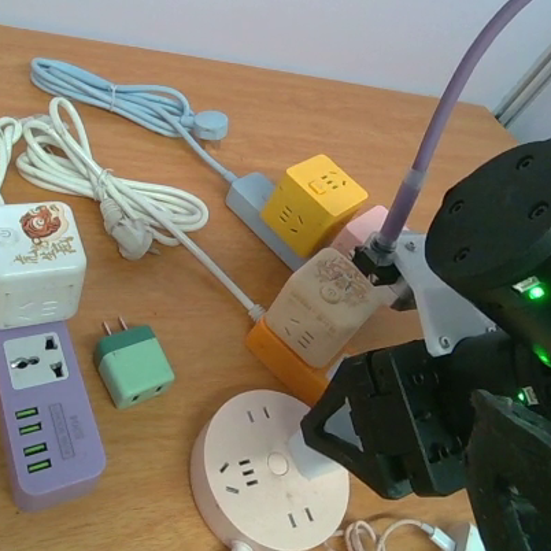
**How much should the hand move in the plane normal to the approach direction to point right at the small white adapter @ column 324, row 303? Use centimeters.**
7.5 to the right; 12.7 down

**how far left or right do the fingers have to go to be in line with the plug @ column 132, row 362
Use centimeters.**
5.3 to the left

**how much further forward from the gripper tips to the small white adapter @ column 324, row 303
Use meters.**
0.234

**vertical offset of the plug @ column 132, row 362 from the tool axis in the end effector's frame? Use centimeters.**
15.9 down

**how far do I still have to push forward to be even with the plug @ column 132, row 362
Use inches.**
8.3

